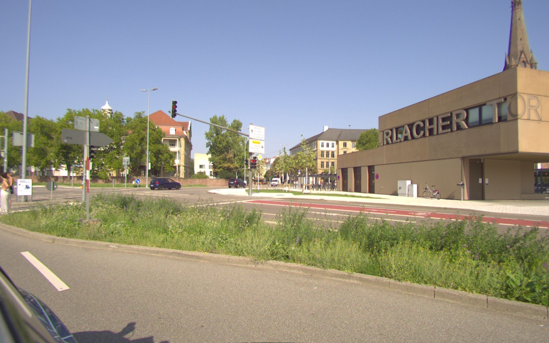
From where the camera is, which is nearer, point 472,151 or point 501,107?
point 501,107

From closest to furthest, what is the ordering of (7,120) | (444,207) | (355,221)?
(355,221) < (444,207) < (7,120)

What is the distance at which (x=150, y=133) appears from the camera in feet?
240

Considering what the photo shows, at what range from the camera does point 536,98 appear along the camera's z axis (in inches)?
633

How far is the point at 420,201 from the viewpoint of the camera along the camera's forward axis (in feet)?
61.2

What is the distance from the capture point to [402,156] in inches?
972

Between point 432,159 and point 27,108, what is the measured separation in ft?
87.5

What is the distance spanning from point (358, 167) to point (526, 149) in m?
16.9

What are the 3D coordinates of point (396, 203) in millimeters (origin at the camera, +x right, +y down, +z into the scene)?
(7594, 1934, 17182)

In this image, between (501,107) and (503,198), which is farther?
(503,198)

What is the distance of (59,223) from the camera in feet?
23.9

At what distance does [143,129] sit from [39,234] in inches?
2918

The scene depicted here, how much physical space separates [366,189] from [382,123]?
6893 millimetres

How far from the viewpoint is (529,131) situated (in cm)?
1582

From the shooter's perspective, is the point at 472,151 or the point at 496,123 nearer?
the point at 496,123

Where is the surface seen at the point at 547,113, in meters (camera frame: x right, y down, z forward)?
(15.75, -3.17, 16.19)

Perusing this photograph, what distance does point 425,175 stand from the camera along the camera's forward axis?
871 inches

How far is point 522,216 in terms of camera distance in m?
12.1

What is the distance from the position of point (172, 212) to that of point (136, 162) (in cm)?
7192

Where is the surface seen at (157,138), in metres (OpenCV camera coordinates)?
(-29.68, -8.22, 75.34)

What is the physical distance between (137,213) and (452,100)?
21.0 meters

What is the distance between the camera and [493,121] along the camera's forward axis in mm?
17015

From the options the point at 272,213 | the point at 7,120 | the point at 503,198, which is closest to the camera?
the point at 272,213
